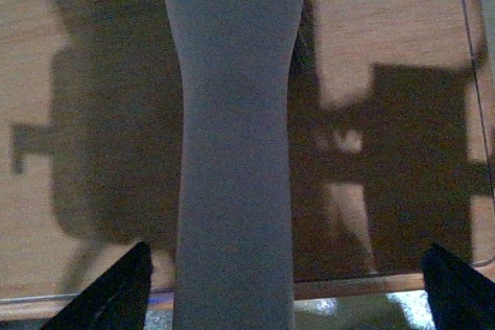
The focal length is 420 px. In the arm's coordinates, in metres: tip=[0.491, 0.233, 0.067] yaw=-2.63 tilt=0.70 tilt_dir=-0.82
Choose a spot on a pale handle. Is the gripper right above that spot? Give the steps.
Pale handle: at (230, 119)
Spot straight below the gripper: (283, 259)
Offset right in the picture ≈ -0.010 m
Offset up in the picture ≈ 0.031 m
Picture right, in the arm's axes = (cos(yaw), sin(yaw)) = (cos(-2.63), sin(-2.63)) = (-0.872, -0.490)
Picture up, in the arm's axes = (-sin(yaw), cos(yaw)) = (0.490, -0.872)
Move = offset right × picture right + offset up × picture up = -0.010 × (-0.872, -0.490) + 0.031 × (0.490, -0.872) = (0.024, -0.022) m
Goal = tip + move = (0.491, 0.233) + (0.024, -0.022) = (0.515, 0.211) m
Distance to move = √(0.024² + (-0.022)²) = 0.033 m
Lined up (within 0.02 m)? 0.033 ≥ 0.02, so no
